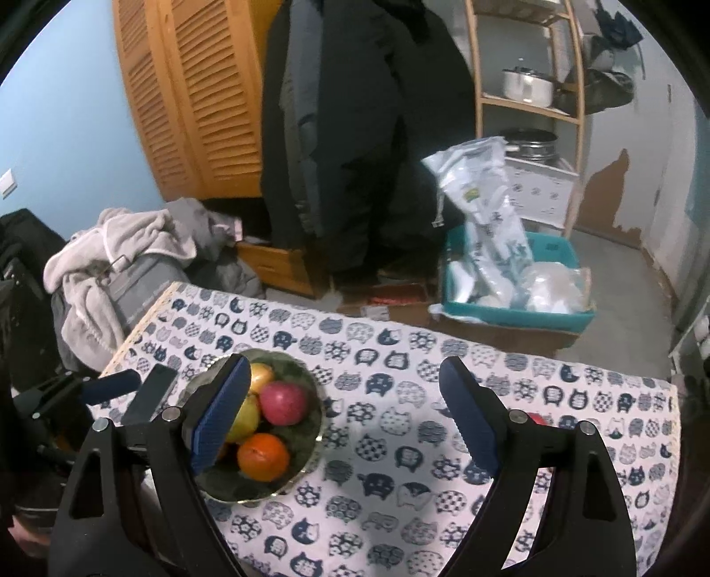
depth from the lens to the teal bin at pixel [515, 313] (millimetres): 445
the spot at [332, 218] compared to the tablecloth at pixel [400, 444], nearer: tablecloth at pixel [400, 444]
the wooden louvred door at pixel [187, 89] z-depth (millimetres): 588
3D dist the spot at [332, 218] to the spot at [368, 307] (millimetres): 289
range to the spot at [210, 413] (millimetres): 74
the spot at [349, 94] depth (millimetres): 430
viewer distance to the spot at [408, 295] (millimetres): 811
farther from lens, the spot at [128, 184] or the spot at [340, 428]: spot at [128, 184]
